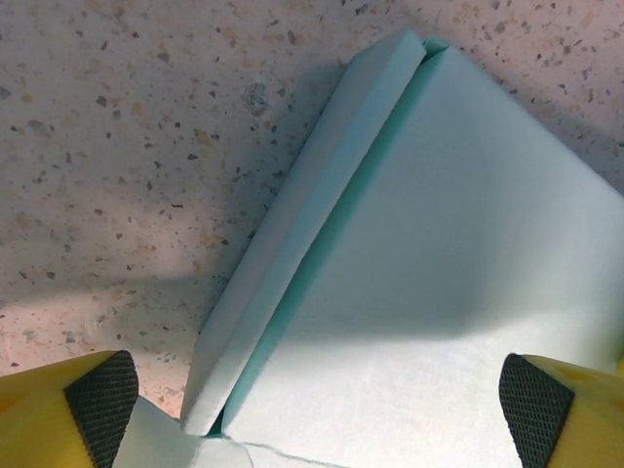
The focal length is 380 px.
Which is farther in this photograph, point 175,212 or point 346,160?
point 175,212

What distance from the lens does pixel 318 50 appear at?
0.357ft

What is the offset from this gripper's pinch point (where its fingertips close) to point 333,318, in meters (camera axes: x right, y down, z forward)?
(0.004, -0.013, 0.000)

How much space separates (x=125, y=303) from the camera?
0.381 feet

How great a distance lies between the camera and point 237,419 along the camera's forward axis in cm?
9.4

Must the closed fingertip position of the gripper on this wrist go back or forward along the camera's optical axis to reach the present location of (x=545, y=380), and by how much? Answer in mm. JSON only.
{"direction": "back", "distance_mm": 17}

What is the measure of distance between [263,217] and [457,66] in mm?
68

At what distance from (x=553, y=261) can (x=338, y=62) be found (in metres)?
0.084

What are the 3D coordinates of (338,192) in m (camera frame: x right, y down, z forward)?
(0.006, -0.009, 0.086)

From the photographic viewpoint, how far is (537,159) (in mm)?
97

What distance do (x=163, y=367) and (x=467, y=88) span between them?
0.122 m

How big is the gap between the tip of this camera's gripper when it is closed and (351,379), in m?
0.012

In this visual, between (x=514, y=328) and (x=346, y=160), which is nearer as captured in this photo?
(x=346, y=160)

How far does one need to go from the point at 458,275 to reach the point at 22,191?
0.117 meters

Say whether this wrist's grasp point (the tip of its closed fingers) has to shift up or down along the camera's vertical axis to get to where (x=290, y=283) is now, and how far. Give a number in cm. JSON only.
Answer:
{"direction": "up", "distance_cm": 2.2}

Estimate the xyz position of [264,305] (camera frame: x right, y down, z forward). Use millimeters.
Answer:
(-11, 17, 89)

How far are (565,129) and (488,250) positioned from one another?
7.6cm

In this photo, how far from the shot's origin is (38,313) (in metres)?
0.110

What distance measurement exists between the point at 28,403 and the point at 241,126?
0.080 metres

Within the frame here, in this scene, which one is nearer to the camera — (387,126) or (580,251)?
(387,126)

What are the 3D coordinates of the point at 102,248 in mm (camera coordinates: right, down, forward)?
(-61, 4, 110)

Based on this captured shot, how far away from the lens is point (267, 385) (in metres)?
0.094

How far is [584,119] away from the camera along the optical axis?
5.54 inches

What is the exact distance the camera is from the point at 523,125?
0.093 metres

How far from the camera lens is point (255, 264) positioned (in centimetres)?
10.1
